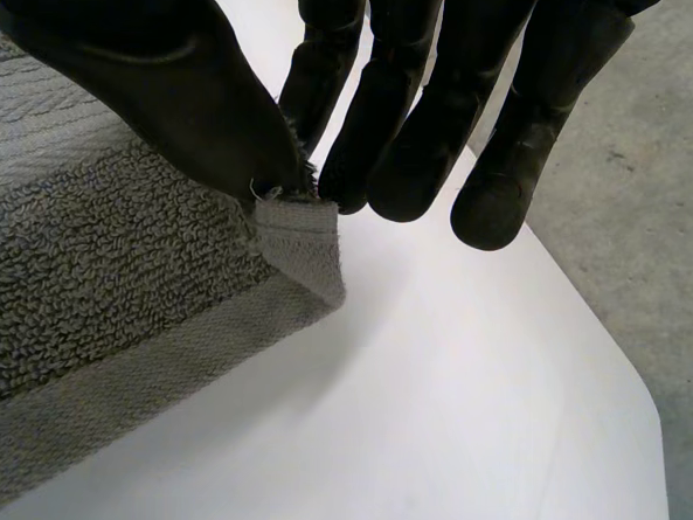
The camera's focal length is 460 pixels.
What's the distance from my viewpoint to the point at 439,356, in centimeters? 25.5 cm
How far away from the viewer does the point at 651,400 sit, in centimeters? 48.3 cm
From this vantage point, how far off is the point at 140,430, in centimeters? 13.6 cm
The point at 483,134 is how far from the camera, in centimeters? 50.2 cm
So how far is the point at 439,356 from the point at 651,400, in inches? 14.3 in
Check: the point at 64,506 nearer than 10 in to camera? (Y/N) Y
